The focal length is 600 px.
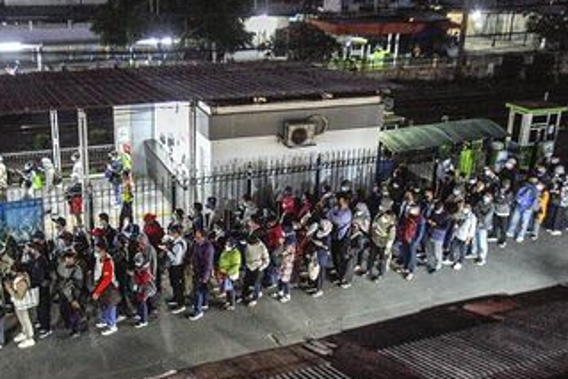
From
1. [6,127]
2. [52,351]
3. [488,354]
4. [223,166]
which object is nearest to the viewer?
[488,354]

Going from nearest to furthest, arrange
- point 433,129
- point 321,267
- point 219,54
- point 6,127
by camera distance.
point 321,267 → point 433,129 → point 6,127 → point 219,54

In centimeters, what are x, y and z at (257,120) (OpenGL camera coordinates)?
(-75, 177, -1512)

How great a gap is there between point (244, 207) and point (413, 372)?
8.92 m

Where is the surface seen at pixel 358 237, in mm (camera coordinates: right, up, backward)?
(1454, -970, -12518)

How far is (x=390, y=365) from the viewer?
6.11m

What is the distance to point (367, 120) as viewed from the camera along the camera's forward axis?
1667cm

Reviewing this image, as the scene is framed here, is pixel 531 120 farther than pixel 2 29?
No

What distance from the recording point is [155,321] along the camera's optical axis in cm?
1104

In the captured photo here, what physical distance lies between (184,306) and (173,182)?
4552mm

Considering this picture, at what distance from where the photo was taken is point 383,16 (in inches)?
1790

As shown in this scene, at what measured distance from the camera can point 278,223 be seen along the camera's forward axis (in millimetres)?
11908

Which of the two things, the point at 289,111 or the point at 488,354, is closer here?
the point at 488,354

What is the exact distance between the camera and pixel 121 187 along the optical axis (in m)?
16.2

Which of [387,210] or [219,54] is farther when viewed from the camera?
[219,54]

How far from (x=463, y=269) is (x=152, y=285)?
7.03 meters

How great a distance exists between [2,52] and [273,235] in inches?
1147

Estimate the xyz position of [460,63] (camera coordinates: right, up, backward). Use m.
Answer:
(9.61, 7.10, -34.66)

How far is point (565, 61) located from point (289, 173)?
35.4m

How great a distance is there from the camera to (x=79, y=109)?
13.5 metres

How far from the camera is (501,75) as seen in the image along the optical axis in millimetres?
40175

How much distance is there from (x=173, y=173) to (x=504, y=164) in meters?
9.62

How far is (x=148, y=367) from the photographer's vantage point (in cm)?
967
